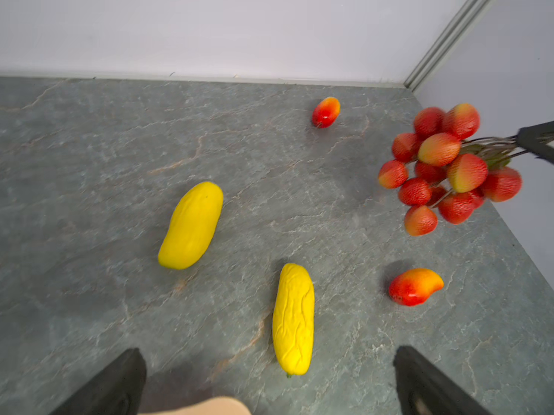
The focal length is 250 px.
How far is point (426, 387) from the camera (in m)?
0.07
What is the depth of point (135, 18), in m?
0.41
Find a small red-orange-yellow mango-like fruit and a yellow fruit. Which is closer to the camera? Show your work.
Small red-orange-yellow mango-like fruit: pixel (420, 282), depth ≈ 35.6 cm
Yellow fruit: pixel (195, 217), depth ≈ 30.9 cm
Depths: 30.9 < 35.6
Answer: yellow fruit
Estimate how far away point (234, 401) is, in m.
0.22
